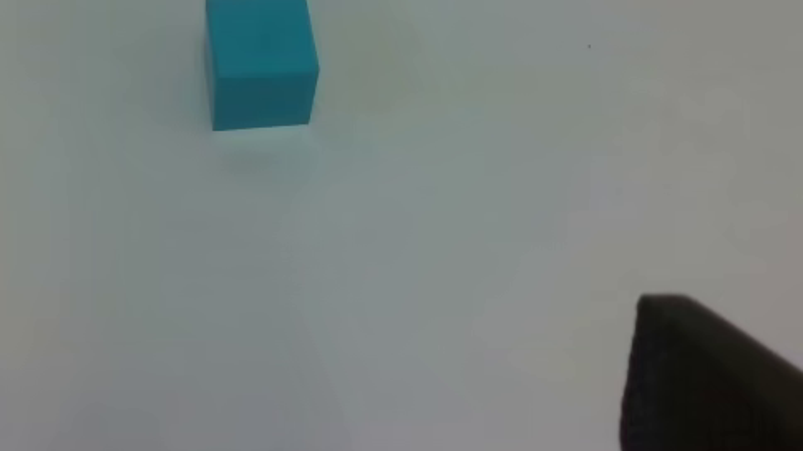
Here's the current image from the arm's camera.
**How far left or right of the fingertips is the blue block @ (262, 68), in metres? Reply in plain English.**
0.01 metres to the left, more or less.

